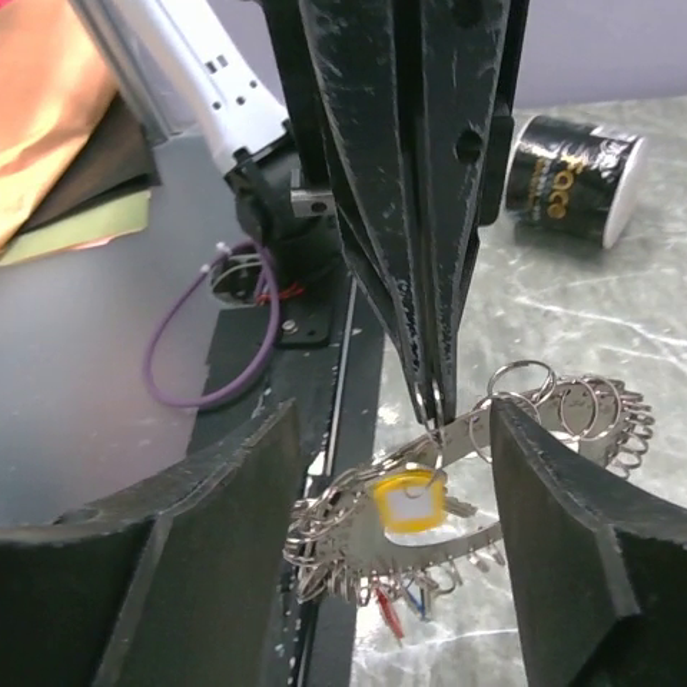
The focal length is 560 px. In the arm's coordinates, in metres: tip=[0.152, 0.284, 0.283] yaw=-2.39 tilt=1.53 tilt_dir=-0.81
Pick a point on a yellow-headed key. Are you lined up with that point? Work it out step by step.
Yellow-headed key: at (410, 505)
Going straight down, the gripper lands at: (410, 468)
Gap right in the picture ≈ -0.001 m
Gap up in the picture ≈ -0.007 m
Picture right, in the arm's axes = (cos(yaw), sin(yaw)) = (cos(-2.39), sin(-2.39)) = (-0.731, -0.683)
Picture up, in the arm's axes = (-sin(yaw), cos(yaw)) = (0.683, -0.731)
Move = gap right · picture right + gap up · picture up = -0.001 · (-0.731, -0.683) + (-0.007) · (0.683, -0.731) = (-0.004, 0.006) m
Goal = tip + move = (0.152, 0.284) + (-0.004, 0.006) = (0.148, 0.290) m
Length of the move = √((-0.004)² + 0.006²) = 0.007 m
Lined up (within 0.02 m)? 0.007 < 0.02, so yes
